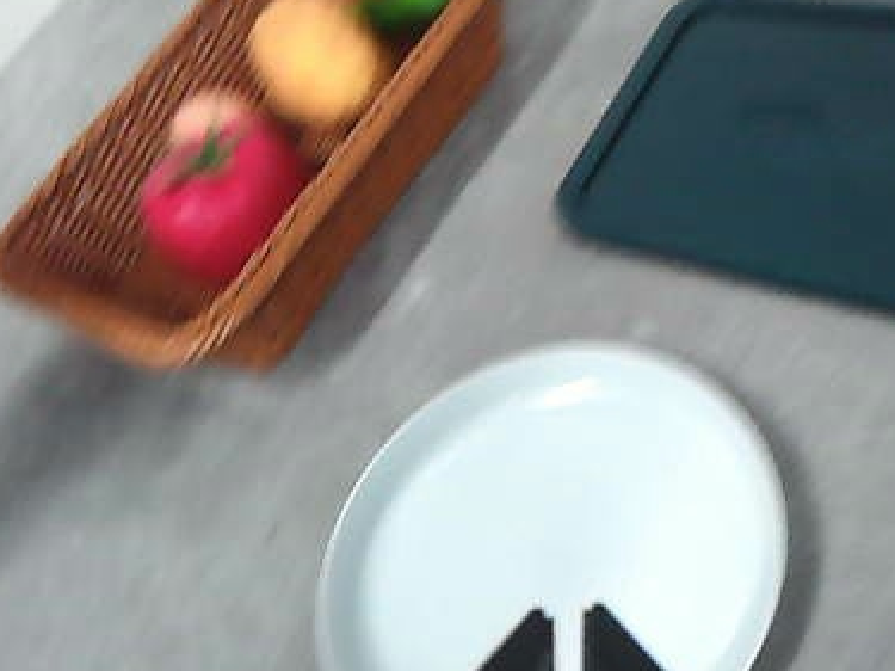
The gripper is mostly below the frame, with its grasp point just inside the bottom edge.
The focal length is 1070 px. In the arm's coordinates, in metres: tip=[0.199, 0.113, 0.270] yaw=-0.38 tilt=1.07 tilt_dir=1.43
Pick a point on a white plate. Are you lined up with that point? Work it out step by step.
White plate: at (578, 476)
Where the gripper would land if lowered vertically: below the image
Offset right in the image ≈ -0.092 m
Offset up in the image ≈ 0.179 m
Image right, in the arm's axes = (cos(yaw), sin(yaw)) = (cos(-0.38), sin(-0.38)) = (0.929, -0.371)
Image up, in the arm's axes = (-sin(yaw), cos(yaw)) = (0.371, 0.929)
Move = offset right × image right + offset up × image up = -0.092 × (0.929, -0.371) + 0.179 × (0.371, 0.929) = (-0.019, 0.200) m
Target = tip + move = (0.199, 0.113) + (-0.019, 0.200) = (0.180, 0.313) m
Length of the move = √((-0.019)² + 0.200²) = 0.201 m
Lined up (within 0.02 m)? 0.201 ≥ 0.02, so no
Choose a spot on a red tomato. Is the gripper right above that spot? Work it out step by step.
Red tomato: at (218, 194)
Where the gripper would land if lowered vertically: below the image
Offset right in the image ≈ -0.240 m
Offset up in the image ≈ 0.323 m
Image right, in the arm's axes = (cos(yaw), sin(yaw)) = (cos(-0.38), sin(-0.38)) = (0.929, -0.371)
Image up, in the arm's axes = (-sin(yaw), cos(yaw)) = (0.371, 0.929)
Move = offset right × image right + offset up × image up = -0.240 × (0.929, -0.371) + 0.323 × (0.371, 0.929) = (-0.103, 0.389) m
Target = tip + move = (0.199, 0.113) + (-0.103, 0.389) = (0.096, 0.502) m
Length of the move = √((-0.103)² + 0.389²) = 0.402 m
Lined up (within 0.02 m)? 0.402 ≥ 0.02, so no
